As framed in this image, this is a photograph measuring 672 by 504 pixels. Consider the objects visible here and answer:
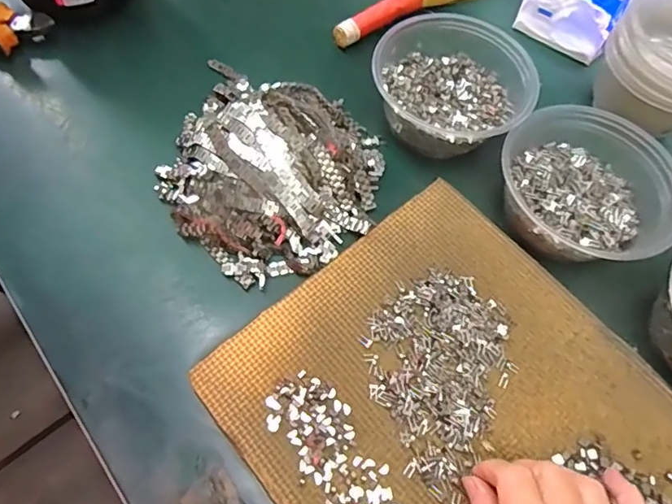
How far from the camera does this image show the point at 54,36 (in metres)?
0.47

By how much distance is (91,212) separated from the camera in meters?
0.40

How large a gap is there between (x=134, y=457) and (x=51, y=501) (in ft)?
2.51

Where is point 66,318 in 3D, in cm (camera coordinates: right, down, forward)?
(-20.2, 5.0, 36.2)

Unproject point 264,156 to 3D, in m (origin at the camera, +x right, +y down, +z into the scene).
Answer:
(-0.056, -0.073, 0.377)

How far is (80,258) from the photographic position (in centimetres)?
38.5

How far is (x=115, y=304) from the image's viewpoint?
0.37 m

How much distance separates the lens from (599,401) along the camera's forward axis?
1.221 ft

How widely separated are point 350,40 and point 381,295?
0.27 meters

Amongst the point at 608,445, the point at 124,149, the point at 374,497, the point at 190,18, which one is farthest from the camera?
the point at 190,18

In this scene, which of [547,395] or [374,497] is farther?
[547,395]

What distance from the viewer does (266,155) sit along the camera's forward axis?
0.38 m

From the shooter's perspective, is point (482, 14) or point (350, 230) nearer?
point (350, 230)

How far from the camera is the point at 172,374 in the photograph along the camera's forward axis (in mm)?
354

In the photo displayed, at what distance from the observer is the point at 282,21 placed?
512 mm

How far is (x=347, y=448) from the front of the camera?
335 mm

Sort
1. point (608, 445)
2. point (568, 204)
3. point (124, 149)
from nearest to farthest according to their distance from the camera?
point (608, 445) < point (568, 204) < point (124, 149)

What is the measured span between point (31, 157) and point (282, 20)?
0.28 m

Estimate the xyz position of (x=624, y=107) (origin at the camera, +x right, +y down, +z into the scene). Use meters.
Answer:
(0.264, -0.133, 0.479)

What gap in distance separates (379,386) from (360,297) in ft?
0.22

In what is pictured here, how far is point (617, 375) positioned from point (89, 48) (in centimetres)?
55.3

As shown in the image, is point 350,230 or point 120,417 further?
point 350,230

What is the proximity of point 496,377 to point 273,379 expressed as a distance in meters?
0.16
